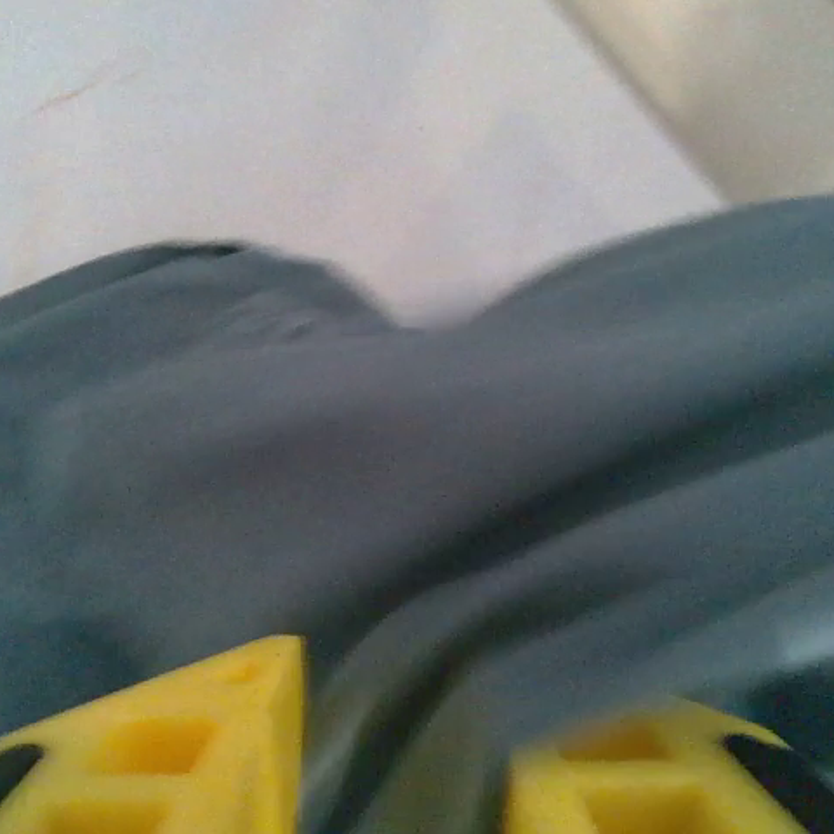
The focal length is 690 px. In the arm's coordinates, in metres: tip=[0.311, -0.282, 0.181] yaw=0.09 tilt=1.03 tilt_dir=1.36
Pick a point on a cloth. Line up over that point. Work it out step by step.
Cloth: at (44, 469)
Spot straight below the gripper: (167, 740)
Offset right in the image ≈ -0.054 m
Offset up in the image ≈ 0.082 m
Image right, in the arm's axes = (cos(yaw), sin(yaw)) = (cos(0.09), sin(0.09)) = (0.996, 0.090)
Image up, in the arm's axes = (-sin(yaw), cos(yaw)) = (-0.090, 0.996)
Move = offset right × image right + offset up × image up = -0.054 × (0.996, 0.090) + 0.082 × (-0.090, 0.996) = (-0.061, 0.077) m
Goal = tip + move = (0.311, -0.282) + (-0.061, 0.077) = (0.250, -0.205) m
Length of the move = √((-0.061)² + 0.077²) = 0.098 m
Lined up before moving (within 0.02 m)? 0.098 ≥ 0.02, so no
